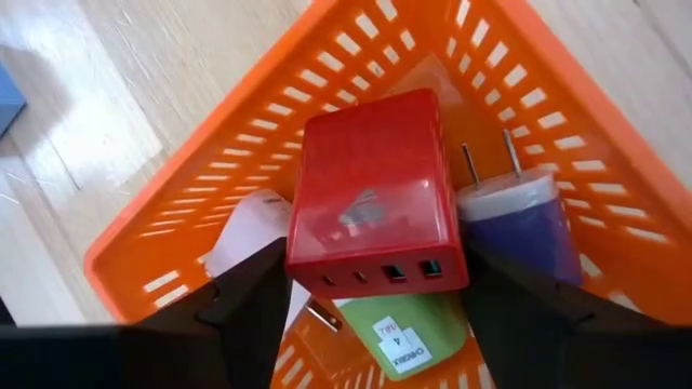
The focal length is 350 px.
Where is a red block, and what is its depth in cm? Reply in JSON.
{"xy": [373, 231], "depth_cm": 8.2}
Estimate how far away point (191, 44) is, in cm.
16.0
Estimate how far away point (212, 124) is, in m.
0.094
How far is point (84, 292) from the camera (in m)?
0.208
